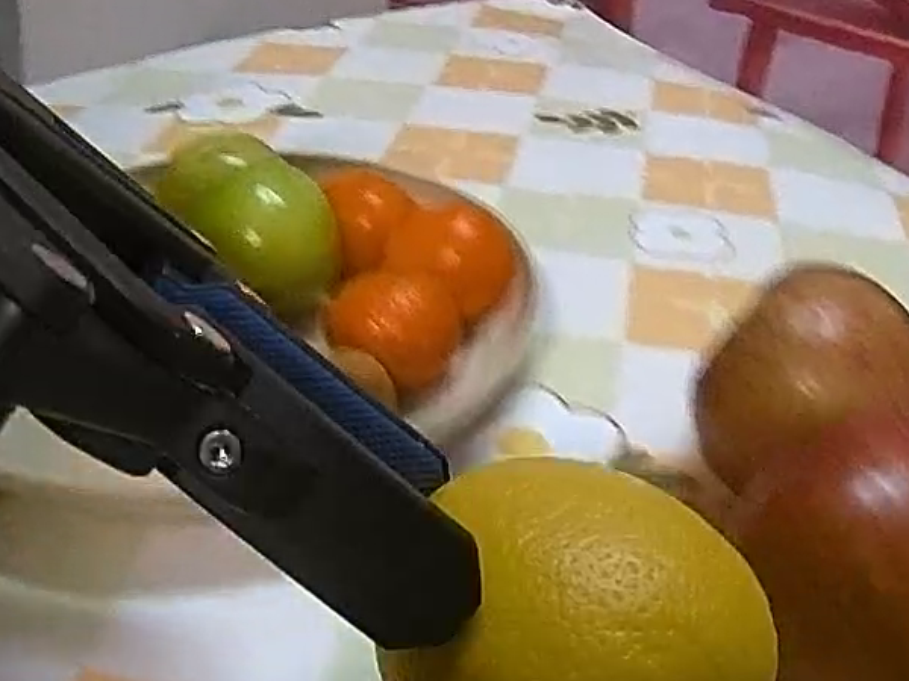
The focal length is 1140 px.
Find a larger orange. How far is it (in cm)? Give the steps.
Location: (456, 244)
Edges: (405, 218), (508, 287)
Size in the image = √((508 - 405)² + (287 - 218)²) = 124 px
True size ≈ 3.8 cm
Distance = focal length × true size / size in the image = 1140 × 3.8 / 124 = 34.9 cm
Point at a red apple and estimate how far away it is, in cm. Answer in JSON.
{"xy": [877, 544], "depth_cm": 20.7}
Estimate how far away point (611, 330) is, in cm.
36.1
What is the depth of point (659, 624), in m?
0.14
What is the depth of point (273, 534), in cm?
13.8
